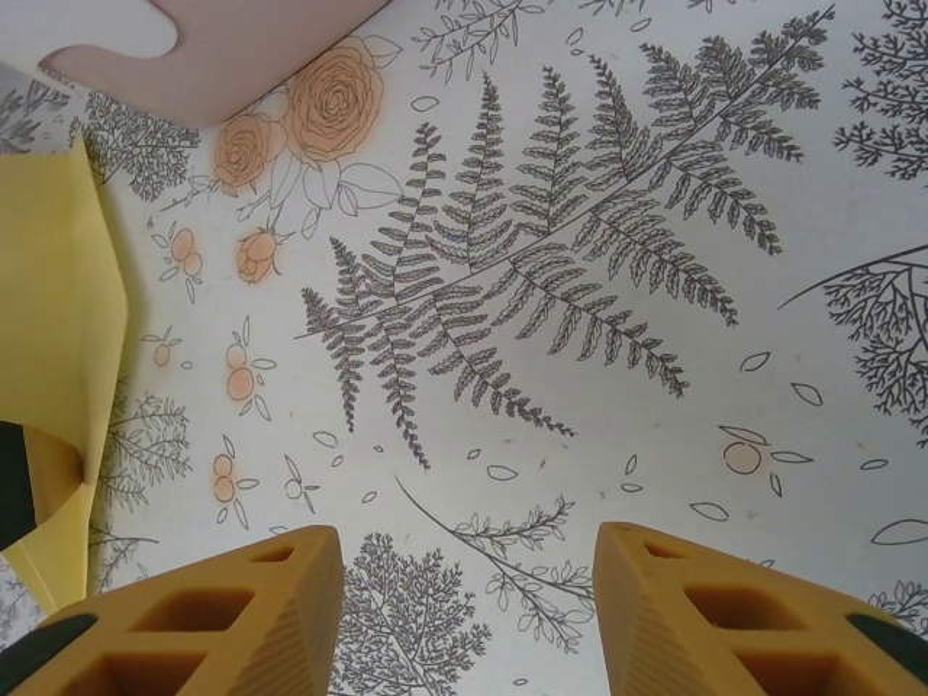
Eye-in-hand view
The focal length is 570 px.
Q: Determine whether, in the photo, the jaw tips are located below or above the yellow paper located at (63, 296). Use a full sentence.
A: The jaw tips appear below the yellow paper located at (63, 296) in the photo.
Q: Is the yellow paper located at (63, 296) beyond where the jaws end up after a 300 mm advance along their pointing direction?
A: no
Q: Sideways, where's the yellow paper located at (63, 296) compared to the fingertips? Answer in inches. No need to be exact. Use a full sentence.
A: The lateral offset of the yellow paper located at (63, 296) from the gripper fingertips is 7 in left.
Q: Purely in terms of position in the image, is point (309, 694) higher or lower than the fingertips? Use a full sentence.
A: Point (309, 694) is lower in the image.
